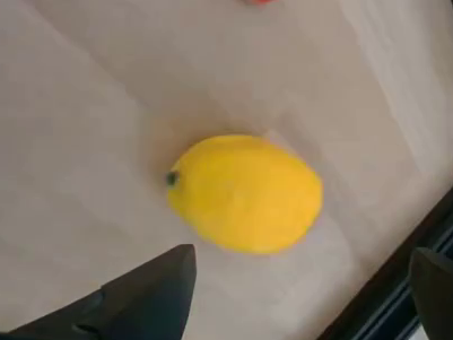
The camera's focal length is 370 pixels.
State whether the lemon appears left or right of the gripper.
Answer: left
find the forward offset of the lemon from the fingertips along the gripper's axis
A rough figure will do.
Answer: 37 millimeters
How far above or below the gripper's pointing line does the lemon sit in the in-hand camera? A rough figure will do.
Answer: 7 millimeters up
